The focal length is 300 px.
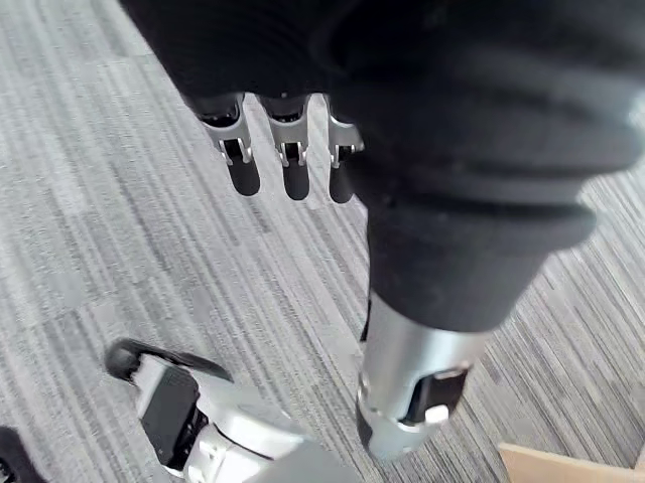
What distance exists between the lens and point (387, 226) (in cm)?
5.8

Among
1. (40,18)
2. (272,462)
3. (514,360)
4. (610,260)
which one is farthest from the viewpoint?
(610,260)

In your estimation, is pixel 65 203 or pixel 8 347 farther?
pixel 65 203

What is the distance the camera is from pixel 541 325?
0.920m

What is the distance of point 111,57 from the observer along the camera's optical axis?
2.106ft

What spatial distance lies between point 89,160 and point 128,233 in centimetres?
15.9

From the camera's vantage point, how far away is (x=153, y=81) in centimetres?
66.2

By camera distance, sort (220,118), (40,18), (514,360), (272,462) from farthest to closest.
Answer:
(514,360) > (40,18) > (272,462) > (220,118)

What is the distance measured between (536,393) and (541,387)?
0.096 feet

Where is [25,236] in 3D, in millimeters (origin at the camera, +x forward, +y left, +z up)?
(491, 495, 21)

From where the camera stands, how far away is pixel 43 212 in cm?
51.1

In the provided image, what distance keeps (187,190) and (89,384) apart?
0.368 meters

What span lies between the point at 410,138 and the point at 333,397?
636mm

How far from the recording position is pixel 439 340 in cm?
6.6

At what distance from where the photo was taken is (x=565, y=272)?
3.500 ft

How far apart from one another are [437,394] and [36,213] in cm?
68.0

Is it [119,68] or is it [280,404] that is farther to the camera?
[119,68]

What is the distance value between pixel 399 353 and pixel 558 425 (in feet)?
3.440

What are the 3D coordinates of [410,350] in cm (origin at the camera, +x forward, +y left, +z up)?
(7.0, -1.8, -2.3)

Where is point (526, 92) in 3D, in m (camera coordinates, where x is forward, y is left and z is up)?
(0.042, -0.027, 0.022)

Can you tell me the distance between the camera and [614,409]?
0.931 m

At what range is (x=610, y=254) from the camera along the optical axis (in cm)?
123.4

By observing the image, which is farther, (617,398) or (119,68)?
(617,398)
